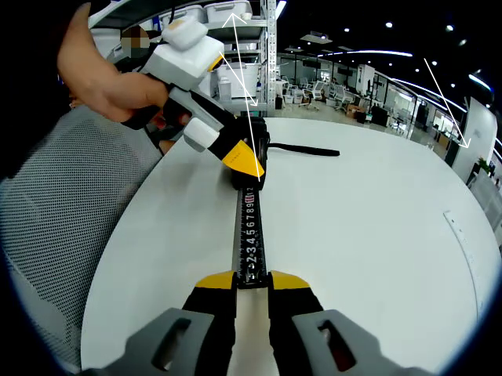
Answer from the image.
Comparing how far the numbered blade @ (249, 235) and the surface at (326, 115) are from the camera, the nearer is the numbered blade @ (249, 235).
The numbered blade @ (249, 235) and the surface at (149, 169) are 26.5 cm apart.
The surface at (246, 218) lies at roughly 17.7 cm from the camera.
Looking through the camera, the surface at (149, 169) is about 29.3 cm away.
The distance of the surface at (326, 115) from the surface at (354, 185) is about 407.5 cm.
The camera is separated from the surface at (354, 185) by 23.5 cm.
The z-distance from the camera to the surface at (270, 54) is 67.4 cm.
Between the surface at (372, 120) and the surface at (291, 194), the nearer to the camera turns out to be the surface at (291, 194).
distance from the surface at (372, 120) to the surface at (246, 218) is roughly 511.3 cm
